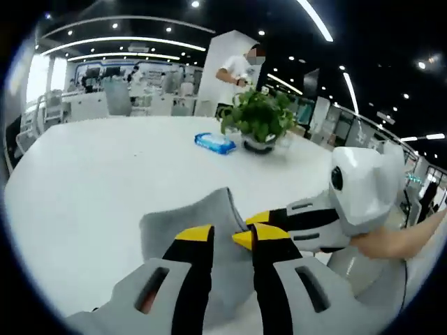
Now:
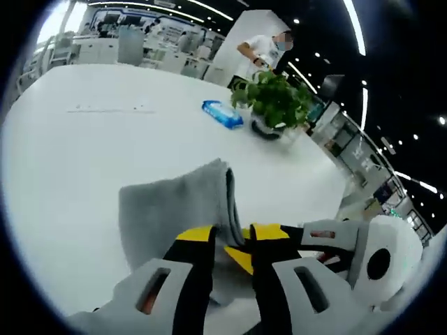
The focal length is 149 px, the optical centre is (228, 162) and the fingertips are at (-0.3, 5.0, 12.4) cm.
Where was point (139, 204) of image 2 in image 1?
[159, 228]
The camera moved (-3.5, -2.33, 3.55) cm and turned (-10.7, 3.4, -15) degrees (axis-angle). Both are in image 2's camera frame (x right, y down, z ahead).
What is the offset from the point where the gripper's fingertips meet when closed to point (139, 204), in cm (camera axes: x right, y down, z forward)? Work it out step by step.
Match in image 1: (159, 228)
Lens distortion: too large to triangulate
Depth ≈ 17.2 cm
Right of the camera ≈ -12.4 cm
Down from the camera ≈ 5.9 cm
From the fingertips = (right, down, depth) - fingertips = (-12.4, 5.9, 17.2) - (-0.3, 5.0, 12.4) = (-12.1, 0.9, 4.8) cm
Would the fingertips close on that exact spot? no
